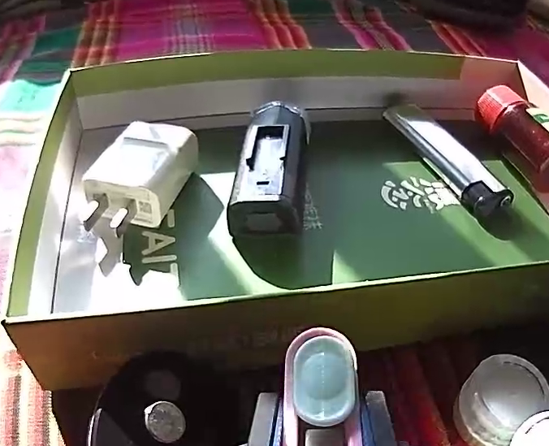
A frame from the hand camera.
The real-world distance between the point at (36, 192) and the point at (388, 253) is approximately 5 in.
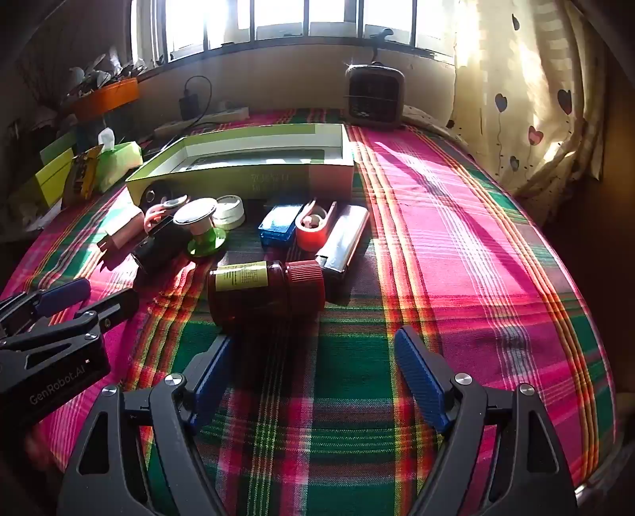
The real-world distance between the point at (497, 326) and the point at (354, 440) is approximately 4 in.
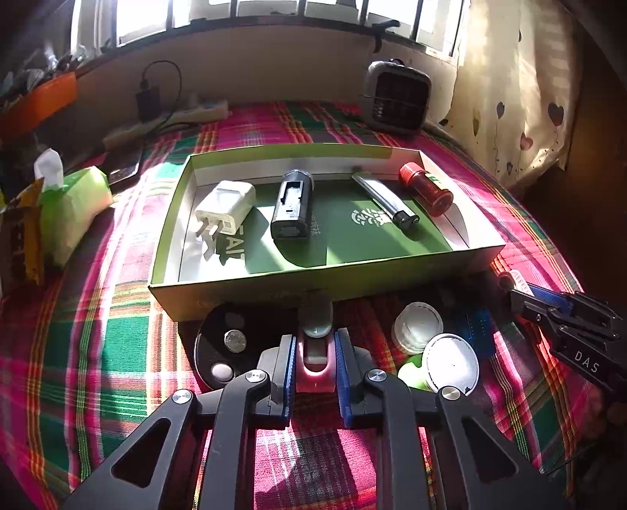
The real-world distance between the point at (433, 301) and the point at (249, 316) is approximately 5 in.
